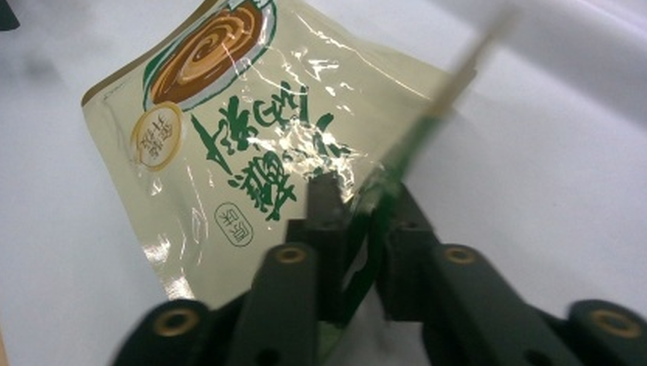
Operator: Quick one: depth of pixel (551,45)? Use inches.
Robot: Estimated at 5 in.
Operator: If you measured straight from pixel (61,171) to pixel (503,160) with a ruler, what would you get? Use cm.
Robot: 19 cm
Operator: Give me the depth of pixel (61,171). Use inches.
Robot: Looks like 6 in.
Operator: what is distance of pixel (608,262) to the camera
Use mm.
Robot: Approximately 100 mm.
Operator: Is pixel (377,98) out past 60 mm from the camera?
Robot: yes
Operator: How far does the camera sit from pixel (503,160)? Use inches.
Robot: That's 5 in.
